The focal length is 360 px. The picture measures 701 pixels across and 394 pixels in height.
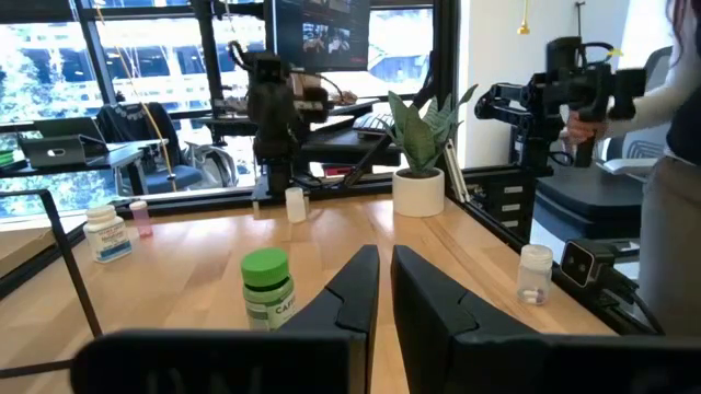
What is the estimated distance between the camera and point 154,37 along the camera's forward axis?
8.399ft

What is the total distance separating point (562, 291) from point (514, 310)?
2.96 inches

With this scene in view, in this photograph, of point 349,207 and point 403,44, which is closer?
point 349,207

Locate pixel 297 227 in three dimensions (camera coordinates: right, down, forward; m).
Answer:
(-0.106, 0.051, 0.674)

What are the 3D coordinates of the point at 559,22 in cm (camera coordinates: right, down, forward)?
(133.5, -115.7, 227.7)

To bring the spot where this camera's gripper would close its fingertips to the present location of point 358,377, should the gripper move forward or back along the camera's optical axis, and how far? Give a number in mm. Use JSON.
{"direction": "back", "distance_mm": 66}

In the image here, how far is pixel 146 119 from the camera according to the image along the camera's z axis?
2417mm

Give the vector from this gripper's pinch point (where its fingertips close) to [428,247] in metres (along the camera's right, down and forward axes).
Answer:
(0.107, 0.055, 0.444)

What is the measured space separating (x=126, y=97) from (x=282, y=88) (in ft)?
8.578

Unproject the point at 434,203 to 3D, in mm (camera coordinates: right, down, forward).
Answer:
(155, 5, 680)

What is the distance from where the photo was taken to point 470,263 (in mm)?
500

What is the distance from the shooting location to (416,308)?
7.7 centimetres

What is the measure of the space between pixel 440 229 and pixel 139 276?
48.5cm

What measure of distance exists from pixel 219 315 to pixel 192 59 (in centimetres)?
275.0

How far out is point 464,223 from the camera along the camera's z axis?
0.632 m

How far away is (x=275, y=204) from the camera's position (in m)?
0.785

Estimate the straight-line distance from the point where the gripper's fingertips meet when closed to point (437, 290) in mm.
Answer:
37

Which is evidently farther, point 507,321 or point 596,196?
point 596,196

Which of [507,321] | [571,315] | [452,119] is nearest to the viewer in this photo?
[507,321]

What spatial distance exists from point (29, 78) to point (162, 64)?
0.874m

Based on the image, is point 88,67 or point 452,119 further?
point 88,67

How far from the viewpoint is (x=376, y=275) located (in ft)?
0.267

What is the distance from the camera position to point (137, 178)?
2009 millimetres

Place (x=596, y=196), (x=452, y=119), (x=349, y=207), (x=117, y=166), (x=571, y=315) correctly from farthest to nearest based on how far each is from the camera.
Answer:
(x=117, y=166) > (x=596, y=196) > (x=349, y=207) > (x=452, y=119) > (x=571, y=315)

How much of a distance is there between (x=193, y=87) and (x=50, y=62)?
0.929 m

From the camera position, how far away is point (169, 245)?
2.063 ft

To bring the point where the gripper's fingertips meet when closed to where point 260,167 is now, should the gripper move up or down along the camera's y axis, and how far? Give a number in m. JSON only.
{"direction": "up", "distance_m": 0.091}
